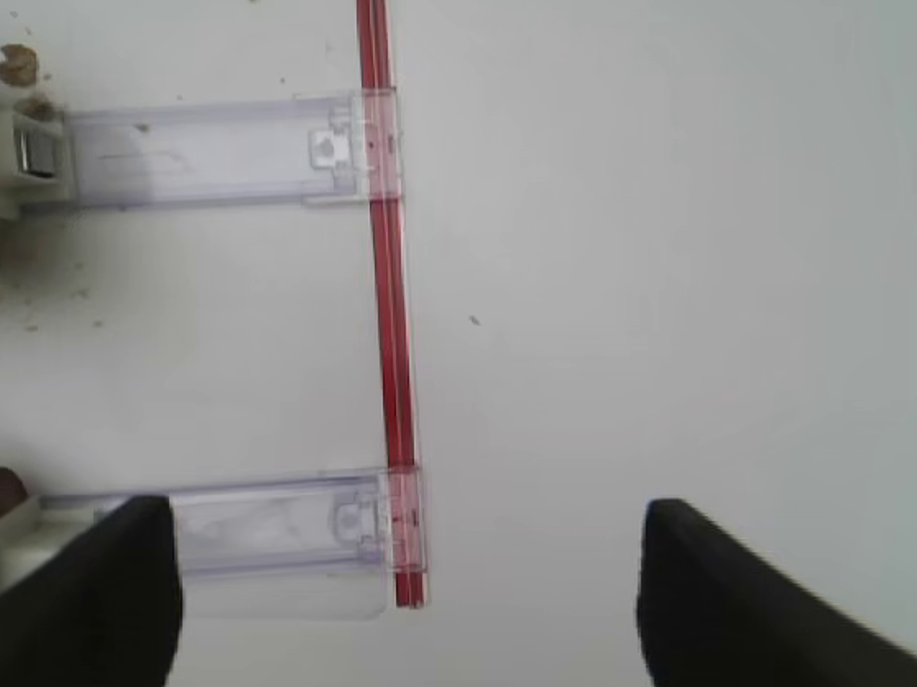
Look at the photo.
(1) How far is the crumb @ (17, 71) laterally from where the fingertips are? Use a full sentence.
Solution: To line the gripper up with the crumb @ (17, 71), it needs to move 13.4 cm to the left.
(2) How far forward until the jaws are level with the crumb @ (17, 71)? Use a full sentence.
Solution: Measured along the approach axis, the fingertips are short of the crumb @ (17, 71) by 19.6 cm.
